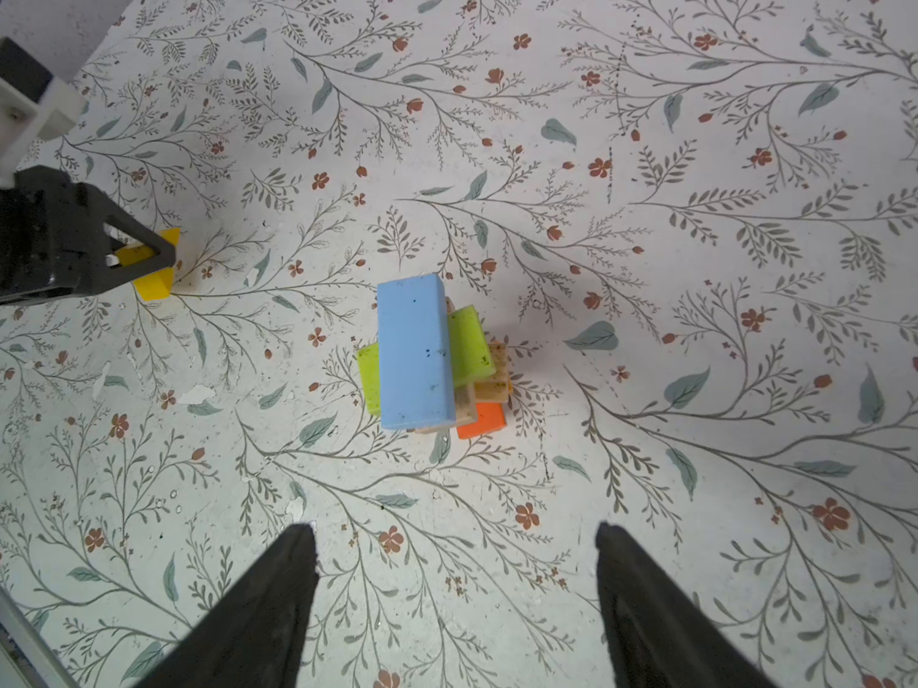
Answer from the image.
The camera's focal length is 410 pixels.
With image x growing to the right, if the target is the flat yellow block near 156,288 and the gripper is at the flat blue block near 413,351, is the error (target x minus gripper x) positive or negative? Answer: negative
Suppose the flat blue block near 413,351 leans over sideways onto the flat yellow block near 156,288. Which side of the flat blue block near 413,351 should be propped, left or right, camera's view? Answer: left
If both were the same real size, which would look smaller in the photo: the flat yellow block near 156,288 or the green block near 470,345? Answer: the flat yellow block
